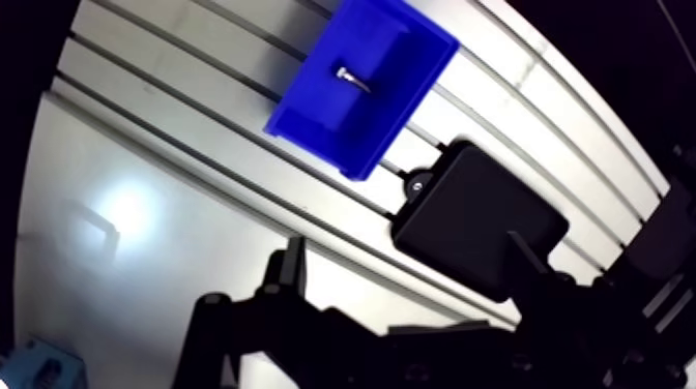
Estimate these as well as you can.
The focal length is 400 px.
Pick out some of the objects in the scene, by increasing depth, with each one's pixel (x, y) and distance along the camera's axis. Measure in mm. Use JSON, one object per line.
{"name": "blue plastic bin", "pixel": [374, 62], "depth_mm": 377}
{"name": "black square device", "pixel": [459, 220], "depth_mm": 453}

